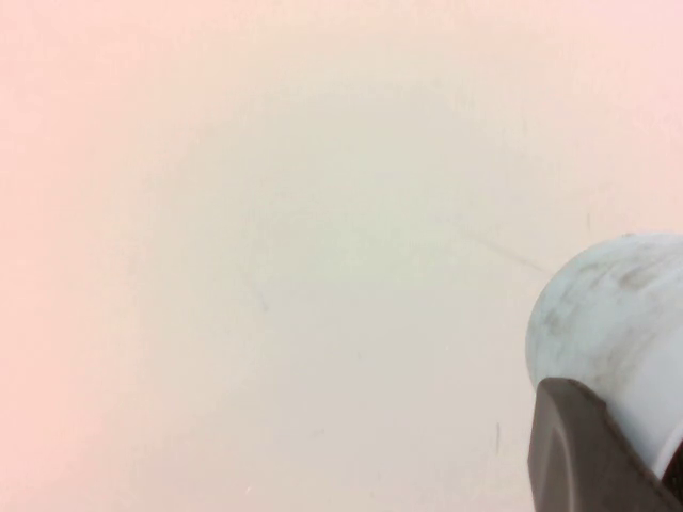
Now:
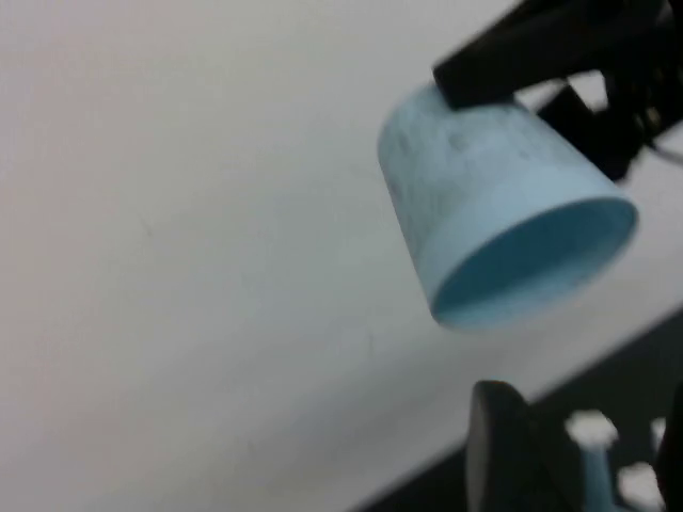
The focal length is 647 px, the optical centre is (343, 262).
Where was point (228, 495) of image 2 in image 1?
out of view
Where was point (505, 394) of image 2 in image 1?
on the gripper
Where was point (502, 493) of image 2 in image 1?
on the gripper
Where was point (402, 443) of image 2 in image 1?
out of view
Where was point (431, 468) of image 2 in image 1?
out of view
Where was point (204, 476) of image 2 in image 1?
out of view
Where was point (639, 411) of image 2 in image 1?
out of view
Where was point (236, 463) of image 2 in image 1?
out of view
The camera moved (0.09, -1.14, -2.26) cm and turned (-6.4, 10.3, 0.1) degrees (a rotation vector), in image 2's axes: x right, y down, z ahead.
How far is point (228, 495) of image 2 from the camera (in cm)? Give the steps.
Same point in image 1: out of view, so can't triangulate
Depth by eye ≈ 62.6 cm
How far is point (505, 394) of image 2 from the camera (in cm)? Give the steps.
Same point in image 1: it moves with the camera, so can't triangulate
Depth by eye ≈ 10.4 cm
